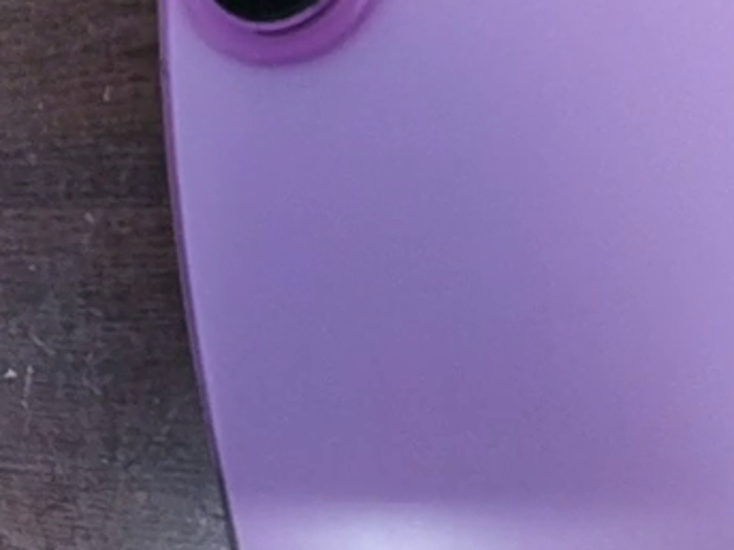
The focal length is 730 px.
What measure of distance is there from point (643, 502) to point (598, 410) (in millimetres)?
14

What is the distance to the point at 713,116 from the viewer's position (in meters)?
0.064

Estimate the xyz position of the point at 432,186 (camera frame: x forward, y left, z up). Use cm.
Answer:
(7.1, -0.6, 0.9)

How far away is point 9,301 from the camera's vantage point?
9.1 cm

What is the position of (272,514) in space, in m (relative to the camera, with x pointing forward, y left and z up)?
(0.086, 0.012, -0.029)

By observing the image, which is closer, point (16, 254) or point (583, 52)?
point (583, 52)

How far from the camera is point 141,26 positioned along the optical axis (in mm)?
78

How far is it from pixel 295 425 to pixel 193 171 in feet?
0.099

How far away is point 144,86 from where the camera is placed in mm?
80

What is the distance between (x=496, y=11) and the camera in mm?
65

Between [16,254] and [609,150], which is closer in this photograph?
[609,150]

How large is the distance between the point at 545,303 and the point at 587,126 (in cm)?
1.9

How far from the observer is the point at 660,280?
0.070m

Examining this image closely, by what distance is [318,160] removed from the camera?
0.236ft

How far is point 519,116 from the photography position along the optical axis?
0.067 meters

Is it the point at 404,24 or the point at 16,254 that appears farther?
the point at 16,254

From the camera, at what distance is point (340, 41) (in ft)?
0.222

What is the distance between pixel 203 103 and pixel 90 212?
0.94 inches

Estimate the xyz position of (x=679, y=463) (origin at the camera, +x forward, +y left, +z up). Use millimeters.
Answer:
(76, -35, -22)

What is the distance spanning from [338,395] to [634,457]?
34 millimetres

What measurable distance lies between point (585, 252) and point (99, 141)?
57 millimetres
